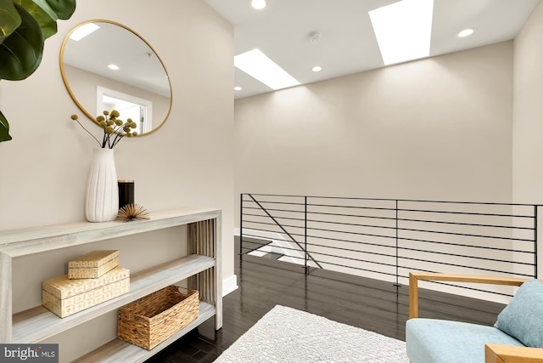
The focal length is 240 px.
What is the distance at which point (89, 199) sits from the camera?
4.35 feet

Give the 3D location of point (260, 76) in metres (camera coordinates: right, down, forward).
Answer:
(-0.19, -1.74, 4.00)

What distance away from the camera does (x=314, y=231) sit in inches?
166

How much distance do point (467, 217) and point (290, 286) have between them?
250 cm

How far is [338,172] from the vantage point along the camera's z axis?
158 inches

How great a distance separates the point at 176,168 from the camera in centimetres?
194

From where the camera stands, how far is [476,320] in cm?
192

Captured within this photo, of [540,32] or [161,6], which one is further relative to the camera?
[540,32]

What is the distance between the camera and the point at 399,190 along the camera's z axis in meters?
3.55

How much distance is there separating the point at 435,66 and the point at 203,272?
3.86 m

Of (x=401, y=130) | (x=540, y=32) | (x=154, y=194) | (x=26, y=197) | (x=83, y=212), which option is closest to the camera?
(x=26, y=197)

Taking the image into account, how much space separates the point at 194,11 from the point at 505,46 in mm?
3579

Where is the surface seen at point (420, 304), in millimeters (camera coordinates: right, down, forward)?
(1344, 1111, 2180)

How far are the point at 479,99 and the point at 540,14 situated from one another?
99 centimetres

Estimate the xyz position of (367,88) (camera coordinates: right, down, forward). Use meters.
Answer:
(1.50, -1.44, 3.76)

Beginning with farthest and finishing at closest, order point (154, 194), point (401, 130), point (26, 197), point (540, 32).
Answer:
point (401, 130) → point (540, 32) → point (154, 194) → point (26, 197)

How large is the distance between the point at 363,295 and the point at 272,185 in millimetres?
2660

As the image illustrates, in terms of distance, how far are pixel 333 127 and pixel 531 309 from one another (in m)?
3.34

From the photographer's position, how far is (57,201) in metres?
1.30

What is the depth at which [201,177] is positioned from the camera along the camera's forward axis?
7.09 feet

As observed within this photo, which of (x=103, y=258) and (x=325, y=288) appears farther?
(x=325, y=288)

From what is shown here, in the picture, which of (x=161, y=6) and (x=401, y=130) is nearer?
(x=161, y=6)

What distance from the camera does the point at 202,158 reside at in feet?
7.13
